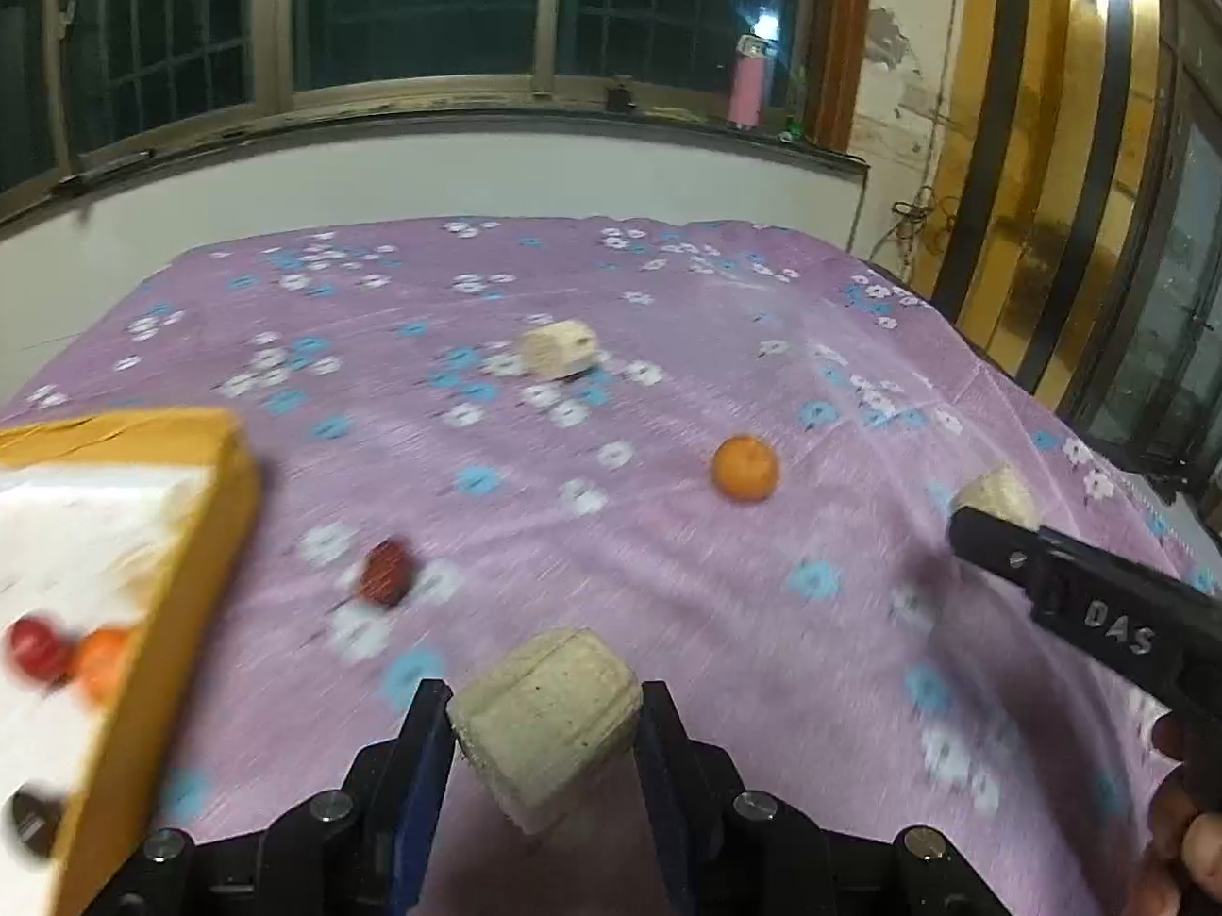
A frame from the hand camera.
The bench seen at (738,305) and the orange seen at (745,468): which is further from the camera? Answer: The bench sits farther back.
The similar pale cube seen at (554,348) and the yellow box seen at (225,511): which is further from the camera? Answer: The similar pale cube sits farther back.
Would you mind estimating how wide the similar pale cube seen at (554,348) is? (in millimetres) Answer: 45 mm or so.
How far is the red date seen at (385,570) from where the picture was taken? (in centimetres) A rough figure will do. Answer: Maybe 20 cm.
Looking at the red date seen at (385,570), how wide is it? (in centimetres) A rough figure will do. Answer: Looks like 2 cm.
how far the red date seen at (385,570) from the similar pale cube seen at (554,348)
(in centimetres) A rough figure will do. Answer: About 16 cm, straight-line.
